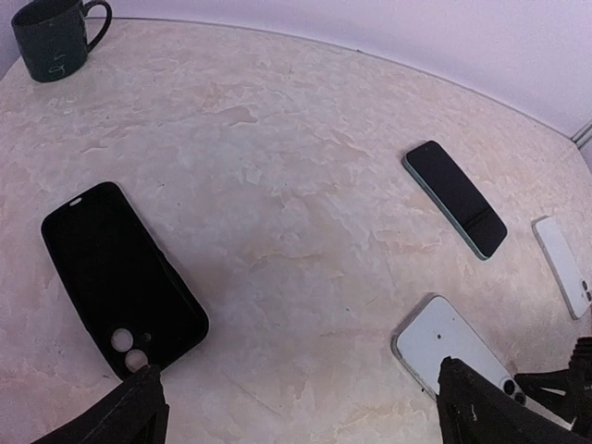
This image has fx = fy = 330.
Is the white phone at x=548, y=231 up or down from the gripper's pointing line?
down
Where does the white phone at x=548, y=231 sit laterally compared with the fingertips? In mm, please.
347 mm to the right
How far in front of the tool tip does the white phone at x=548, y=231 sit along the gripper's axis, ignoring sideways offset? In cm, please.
25.4 cm
